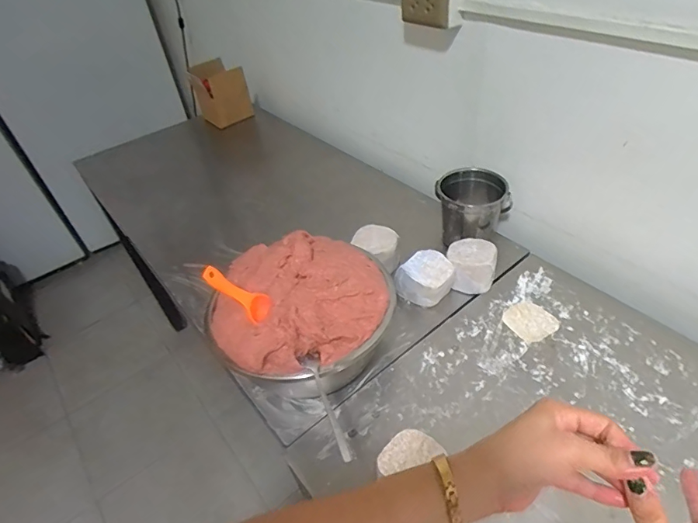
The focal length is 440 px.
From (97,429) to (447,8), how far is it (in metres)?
1.83

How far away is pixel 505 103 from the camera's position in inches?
32.17

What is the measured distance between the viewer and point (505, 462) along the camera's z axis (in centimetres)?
28.9

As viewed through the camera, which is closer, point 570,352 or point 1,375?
point 570,352

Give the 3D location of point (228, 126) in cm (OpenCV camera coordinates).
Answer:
(-39.3, -44.5, 145.8)

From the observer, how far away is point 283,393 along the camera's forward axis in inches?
27.67

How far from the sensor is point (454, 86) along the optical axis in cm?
90.2

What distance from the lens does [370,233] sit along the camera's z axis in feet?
2.85

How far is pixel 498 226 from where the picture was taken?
936 mm

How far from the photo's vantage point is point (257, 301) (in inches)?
23.92

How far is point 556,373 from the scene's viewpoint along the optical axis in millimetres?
683

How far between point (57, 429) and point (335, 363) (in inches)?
63.68

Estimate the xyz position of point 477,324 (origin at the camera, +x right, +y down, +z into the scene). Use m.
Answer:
(0.227, 0.112, 0.766)

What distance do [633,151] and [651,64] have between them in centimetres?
12.7

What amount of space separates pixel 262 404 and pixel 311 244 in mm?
268

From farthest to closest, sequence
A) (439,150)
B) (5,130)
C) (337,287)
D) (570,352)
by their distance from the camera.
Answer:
(5,130), (439,150), (570,352), (337,287)

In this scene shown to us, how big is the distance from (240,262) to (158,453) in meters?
1.14

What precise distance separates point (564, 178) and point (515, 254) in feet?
0.59

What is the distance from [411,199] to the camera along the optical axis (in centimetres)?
105.4

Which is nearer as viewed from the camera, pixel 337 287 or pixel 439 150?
pixel 337 287

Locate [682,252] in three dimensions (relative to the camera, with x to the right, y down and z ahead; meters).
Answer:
(0.529, -0.014, 0.674)

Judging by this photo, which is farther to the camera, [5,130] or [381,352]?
[5,130]

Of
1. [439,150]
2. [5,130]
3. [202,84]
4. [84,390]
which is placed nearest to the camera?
[439,150]
